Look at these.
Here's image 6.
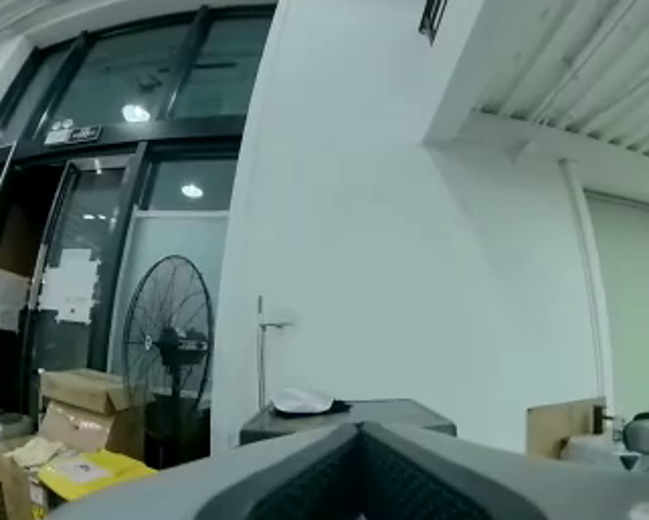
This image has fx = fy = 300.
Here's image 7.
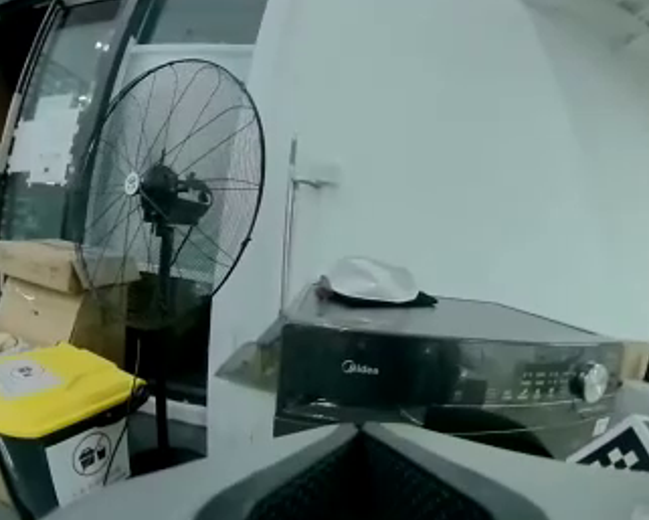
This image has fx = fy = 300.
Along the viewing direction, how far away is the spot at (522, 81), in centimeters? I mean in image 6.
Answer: 155
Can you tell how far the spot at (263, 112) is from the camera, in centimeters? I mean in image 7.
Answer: 111
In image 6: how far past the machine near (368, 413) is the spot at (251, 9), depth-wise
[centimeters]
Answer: 189
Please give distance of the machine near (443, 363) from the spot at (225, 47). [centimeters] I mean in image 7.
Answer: 183
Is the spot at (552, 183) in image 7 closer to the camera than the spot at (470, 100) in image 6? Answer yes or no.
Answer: yes
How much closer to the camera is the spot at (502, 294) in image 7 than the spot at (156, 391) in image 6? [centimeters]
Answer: 49
